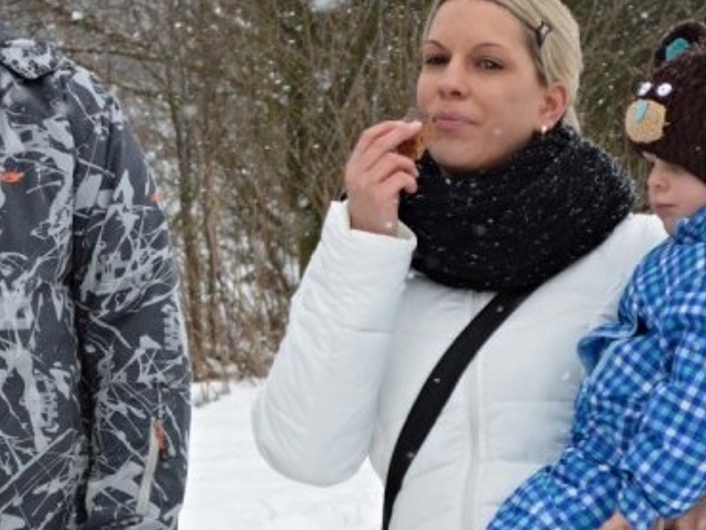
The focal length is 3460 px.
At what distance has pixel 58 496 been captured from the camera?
15.1 ft

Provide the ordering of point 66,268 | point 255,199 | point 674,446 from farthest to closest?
point 255,199
point 66,268
point 674,446

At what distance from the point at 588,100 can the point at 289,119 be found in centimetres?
199

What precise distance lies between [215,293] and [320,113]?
136 cm

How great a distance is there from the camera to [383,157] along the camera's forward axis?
444cm

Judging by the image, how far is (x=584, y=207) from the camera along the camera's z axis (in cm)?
446

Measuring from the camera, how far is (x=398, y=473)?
445cm

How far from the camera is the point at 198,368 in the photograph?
71.1 ft

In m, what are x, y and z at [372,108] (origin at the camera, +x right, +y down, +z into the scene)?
(0.12, -0.98, 21.65)

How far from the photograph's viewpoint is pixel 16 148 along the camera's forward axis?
4642 millimetres

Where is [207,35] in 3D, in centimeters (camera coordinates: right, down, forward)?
(-99, -156, 2349)

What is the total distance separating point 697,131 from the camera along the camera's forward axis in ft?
14.5

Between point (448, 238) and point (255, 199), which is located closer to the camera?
point (448, 238)

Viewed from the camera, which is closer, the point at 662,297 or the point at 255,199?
the point at 662,297

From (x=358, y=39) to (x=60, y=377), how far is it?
17.8m

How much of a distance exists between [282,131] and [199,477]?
243 inches

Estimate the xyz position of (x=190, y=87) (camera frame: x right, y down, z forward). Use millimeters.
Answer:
(-1118, -1226, 23808)

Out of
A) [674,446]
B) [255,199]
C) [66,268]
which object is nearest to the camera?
[674,446]

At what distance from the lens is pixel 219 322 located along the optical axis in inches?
877

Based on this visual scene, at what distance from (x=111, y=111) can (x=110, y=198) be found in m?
0.16

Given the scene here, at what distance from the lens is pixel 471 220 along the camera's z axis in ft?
14.6

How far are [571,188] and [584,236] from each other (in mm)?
70

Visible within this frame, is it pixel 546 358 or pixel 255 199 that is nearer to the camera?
pixel 546 358
